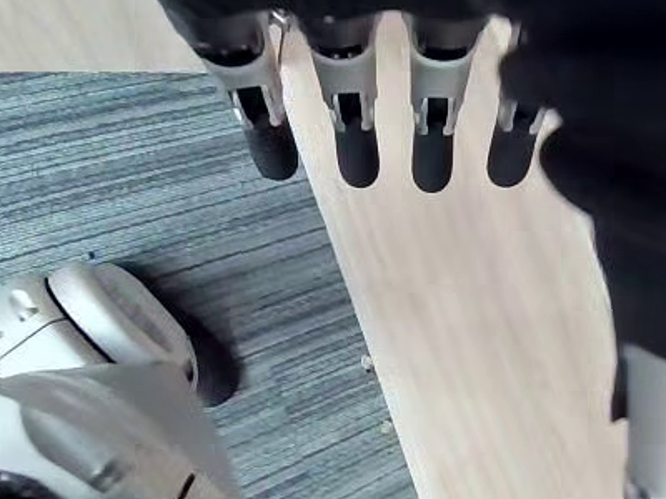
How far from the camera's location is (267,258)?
62.0cm

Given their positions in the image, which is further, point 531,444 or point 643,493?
point 531,444

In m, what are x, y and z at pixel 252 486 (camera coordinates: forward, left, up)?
(0.585, 0.090, -0.270)

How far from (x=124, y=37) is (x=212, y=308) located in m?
0.28

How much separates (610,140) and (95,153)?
0.63 metres

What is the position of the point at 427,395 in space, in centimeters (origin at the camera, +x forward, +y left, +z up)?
(55.2, -10.6, -16.4)

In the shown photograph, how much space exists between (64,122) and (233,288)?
250 mm

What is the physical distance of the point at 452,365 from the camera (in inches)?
22.02

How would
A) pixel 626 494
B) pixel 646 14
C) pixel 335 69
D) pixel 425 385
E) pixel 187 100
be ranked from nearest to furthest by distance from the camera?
pixel 646 14, pixel 626 494, pixel 335 69, pixel 425 385, pixel 187 100

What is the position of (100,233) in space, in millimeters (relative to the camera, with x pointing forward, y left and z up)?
(597, 246, 16)

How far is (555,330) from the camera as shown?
57.5cm

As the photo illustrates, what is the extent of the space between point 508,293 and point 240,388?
1.088 ft

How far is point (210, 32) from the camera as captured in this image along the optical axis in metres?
0.11

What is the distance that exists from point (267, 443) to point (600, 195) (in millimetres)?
599

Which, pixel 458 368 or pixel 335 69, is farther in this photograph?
pixel 458 368

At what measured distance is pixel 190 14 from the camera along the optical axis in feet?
0.29

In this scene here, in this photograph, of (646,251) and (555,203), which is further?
(555,203)

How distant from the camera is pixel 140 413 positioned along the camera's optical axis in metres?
0.16

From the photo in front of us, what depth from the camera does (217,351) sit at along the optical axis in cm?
59.1

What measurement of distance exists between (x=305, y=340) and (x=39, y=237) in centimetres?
29.8

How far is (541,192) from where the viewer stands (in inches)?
23.31

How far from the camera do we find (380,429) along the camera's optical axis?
61.4cm

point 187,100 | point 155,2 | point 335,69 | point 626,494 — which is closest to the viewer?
point 626,494
